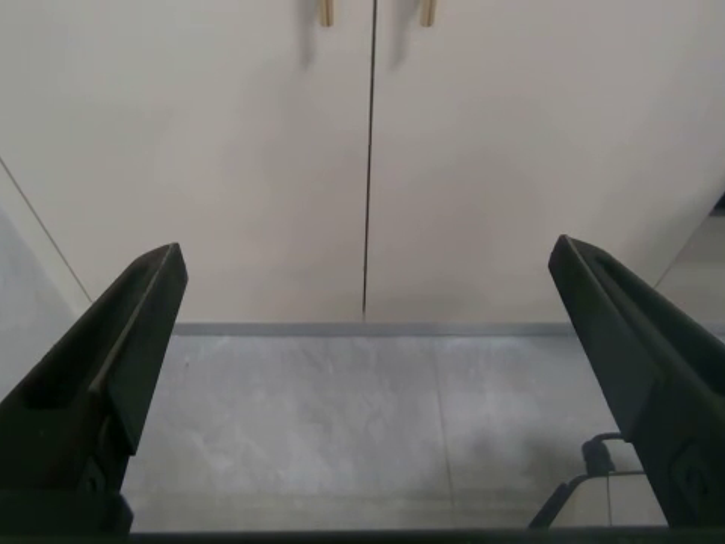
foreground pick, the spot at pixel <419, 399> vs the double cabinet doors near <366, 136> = The double cabinet doors near <366, 136>
